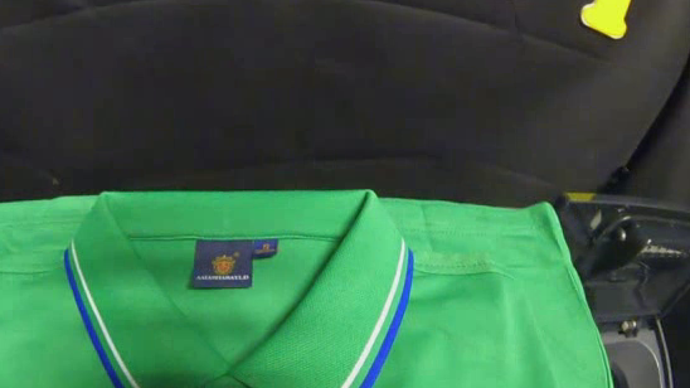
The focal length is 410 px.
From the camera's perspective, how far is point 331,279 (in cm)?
18.5

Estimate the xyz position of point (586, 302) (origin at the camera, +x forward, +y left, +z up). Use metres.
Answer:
(0.222, -0.158, -0.065)

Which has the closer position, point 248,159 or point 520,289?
point 520,289

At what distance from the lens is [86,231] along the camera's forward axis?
0.186 m

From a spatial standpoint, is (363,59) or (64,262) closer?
(64,262)

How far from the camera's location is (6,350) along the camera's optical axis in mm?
128

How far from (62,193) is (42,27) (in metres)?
0.391

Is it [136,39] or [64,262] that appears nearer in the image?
[64,262]

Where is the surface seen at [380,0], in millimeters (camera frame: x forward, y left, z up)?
(575, -75, 345)

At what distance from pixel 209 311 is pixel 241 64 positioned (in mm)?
532

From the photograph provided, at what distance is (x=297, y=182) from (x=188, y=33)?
38.1cm

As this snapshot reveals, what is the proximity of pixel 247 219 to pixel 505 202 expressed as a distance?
0.860m

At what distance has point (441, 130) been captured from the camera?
774mm

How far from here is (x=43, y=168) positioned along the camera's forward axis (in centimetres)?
61.1

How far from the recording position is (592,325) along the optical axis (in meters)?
0.209

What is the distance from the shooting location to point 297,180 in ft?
2.597

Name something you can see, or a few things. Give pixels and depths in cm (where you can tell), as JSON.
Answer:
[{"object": "folded green polo shirt", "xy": [234, 373], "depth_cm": 14.4}, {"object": "small dark washing machine", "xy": [640, 360]}]

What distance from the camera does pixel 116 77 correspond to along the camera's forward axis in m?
0.548
